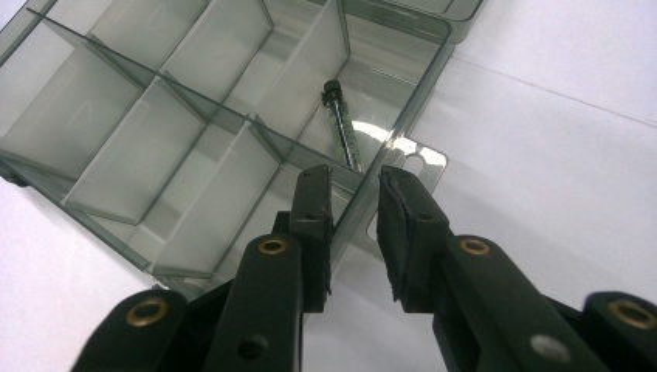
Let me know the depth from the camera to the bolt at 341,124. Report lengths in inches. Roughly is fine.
6 in
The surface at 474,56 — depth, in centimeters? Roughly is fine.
16 cm
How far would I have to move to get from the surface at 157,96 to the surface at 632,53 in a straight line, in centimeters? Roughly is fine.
21 cm
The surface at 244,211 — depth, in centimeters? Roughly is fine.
15 cm
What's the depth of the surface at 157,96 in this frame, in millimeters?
140 mm
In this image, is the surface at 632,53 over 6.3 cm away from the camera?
Yes
